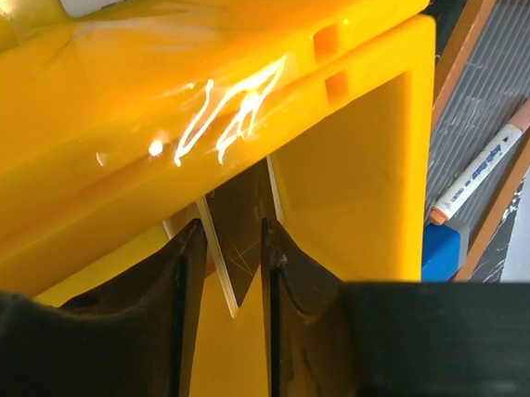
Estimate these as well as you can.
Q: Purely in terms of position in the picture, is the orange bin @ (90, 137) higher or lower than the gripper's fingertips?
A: In the picture, the orange bin @ (90, 137) appears higher than the gripper's fingertips.
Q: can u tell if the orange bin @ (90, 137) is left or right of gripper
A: Going by the photo, left.
